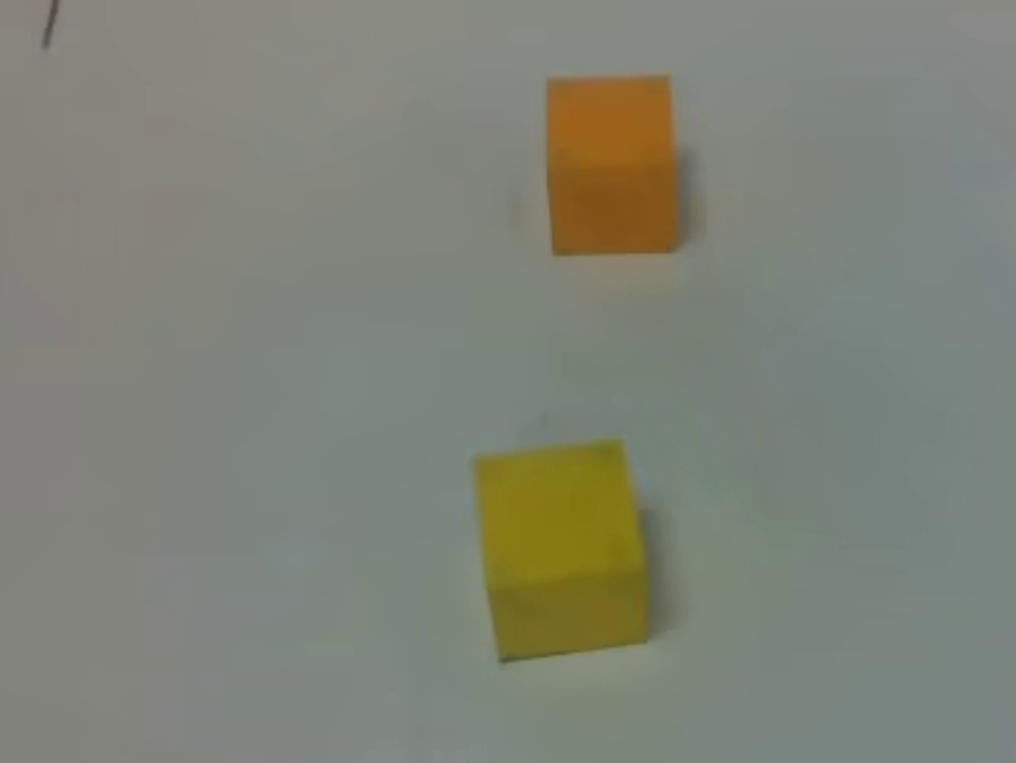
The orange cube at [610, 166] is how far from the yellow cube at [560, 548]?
Roughly 14.3 cm in a straight line.
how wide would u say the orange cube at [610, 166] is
4.0 cm or so.
